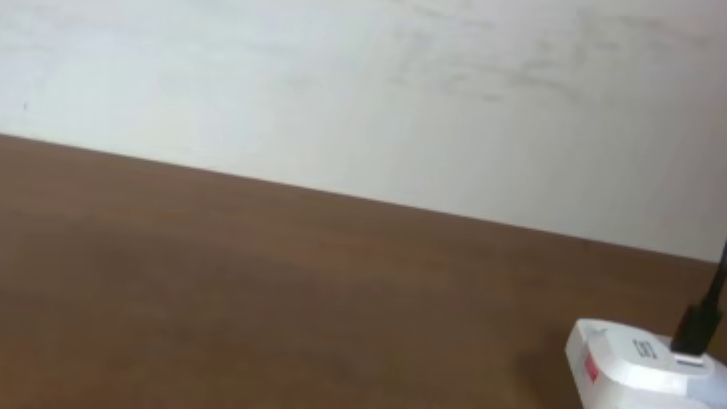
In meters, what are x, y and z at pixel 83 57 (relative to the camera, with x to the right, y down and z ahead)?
(-0.264, -0.141, 0.591)

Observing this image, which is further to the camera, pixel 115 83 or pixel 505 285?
pixel 115 83

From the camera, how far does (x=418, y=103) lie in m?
0.604

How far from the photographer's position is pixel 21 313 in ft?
1.238

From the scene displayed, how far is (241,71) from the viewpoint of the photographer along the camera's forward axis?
1.950 feet

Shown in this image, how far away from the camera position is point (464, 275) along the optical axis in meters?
0.537

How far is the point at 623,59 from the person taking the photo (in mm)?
586

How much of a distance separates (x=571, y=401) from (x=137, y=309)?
0.276m

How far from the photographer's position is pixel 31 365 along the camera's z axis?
0.337m

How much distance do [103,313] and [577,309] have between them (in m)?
0.348

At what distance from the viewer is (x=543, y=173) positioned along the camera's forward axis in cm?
62.6

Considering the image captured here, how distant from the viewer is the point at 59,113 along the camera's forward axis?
0.612 meters

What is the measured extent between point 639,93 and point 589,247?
0.454ft

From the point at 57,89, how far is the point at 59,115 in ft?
0.086

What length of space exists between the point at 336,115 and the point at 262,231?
0.138 meters

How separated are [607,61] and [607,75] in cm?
1.2

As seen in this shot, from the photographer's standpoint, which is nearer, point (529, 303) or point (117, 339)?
point (117, 339)

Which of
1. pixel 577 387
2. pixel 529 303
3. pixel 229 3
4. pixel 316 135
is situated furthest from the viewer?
pixel 316 135

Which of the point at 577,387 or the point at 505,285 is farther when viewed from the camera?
the point at 505,285

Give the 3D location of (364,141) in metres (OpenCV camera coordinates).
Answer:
(-0.001, -0.058, 0.617)

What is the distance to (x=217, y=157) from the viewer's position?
2.055 ft

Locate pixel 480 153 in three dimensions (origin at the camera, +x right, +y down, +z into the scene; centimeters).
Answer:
(10.2, -4.5, 62.0)

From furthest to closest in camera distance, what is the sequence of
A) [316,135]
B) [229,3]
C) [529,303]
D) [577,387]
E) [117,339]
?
[316,135], [229,3], [529,303], [577,387], [117,339]
